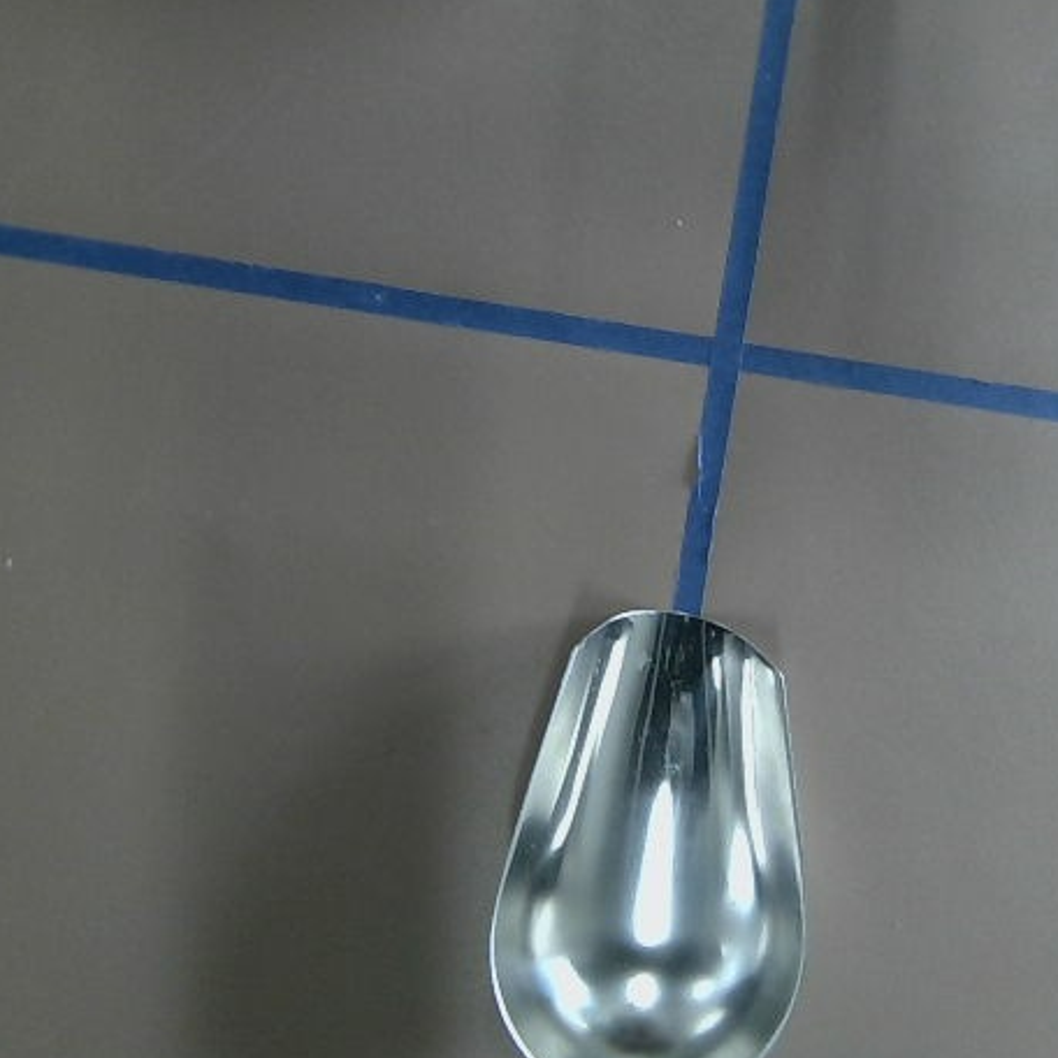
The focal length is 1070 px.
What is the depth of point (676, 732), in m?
0.351
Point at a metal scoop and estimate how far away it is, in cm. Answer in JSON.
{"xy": [646, 945], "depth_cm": 33.9}
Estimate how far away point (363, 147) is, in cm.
36.0
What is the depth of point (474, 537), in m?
0.365
